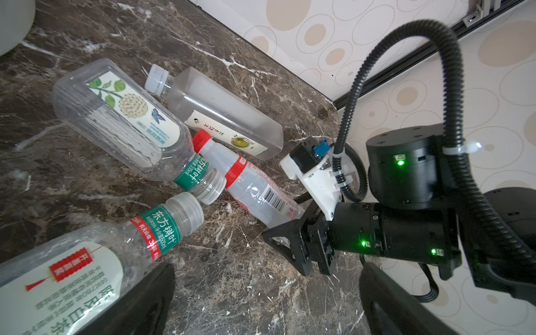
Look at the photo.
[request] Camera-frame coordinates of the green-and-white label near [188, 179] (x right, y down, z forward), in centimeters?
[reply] -8.4, 1.3, 20.5
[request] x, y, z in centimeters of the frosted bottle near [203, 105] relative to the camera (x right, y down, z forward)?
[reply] -7.7, -7.2, 23.2
